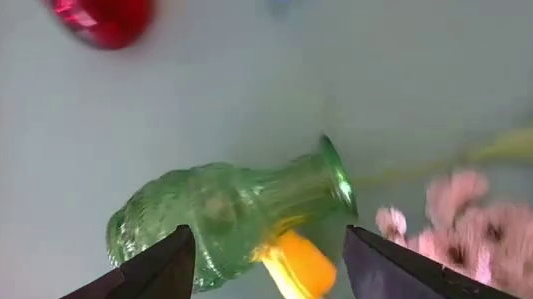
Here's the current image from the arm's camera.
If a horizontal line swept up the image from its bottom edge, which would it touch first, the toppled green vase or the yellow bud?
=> the yellow bud
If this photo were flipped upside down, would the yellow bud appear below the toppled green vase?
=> no
